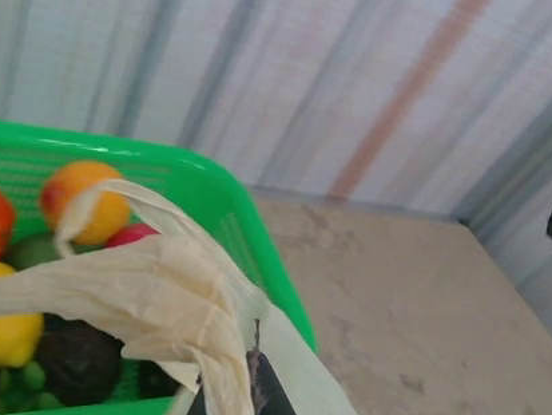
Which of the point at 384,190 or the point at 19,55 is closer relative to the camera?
the point at 19,55

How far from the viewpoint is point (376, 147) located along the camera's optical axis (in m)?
0.761

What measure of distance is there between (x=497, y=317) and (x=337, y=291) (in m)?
0.266

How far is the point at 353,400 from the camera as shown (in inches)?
20.14

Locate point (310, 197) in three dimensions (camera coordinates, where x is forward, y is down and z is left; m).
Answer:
(0.773, -0.015, -0.050)

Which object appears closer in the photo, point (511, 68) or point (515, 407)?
point (515, 407)

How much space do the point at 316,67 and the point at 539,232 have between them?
1.596 feet

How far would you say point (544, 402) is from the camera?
65.0 centimetres

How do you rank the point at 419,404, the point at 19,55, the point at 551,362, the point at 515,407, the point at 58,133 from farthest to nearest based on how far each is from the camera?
the point at 551,362
the point at 515,407
the point at 419,404
the point at 19,55
the point at 58,133

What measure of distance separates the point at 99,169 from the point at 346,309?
32.5cm

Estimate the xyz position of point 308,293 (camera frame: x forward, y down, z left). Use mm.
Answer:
(593, 97, -35)

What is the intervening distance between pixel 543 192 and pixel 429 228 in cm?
19.3

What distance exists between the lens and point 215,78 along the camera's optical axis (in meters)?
0.589

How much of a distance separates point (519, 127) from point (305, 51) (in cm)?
41.8

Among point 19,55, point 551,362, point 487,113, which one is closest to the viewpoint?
point 19,55

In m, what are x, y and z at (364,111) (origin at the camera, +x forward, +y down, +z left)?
(0.704, -0.127, -0.116)

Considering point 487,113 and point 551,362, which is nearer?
point 551,362

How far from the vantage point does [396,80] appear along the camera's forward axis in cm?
68.4

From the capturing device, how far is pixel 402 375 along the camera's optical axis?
0.568 metres

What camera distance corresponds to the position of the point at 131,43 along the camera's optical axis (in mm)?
523

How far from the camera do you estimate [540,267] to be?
0.857 metres

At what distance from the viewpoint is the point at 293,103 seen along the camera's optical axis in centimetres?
65.3

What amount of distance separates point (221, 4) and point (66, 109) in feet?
0.657
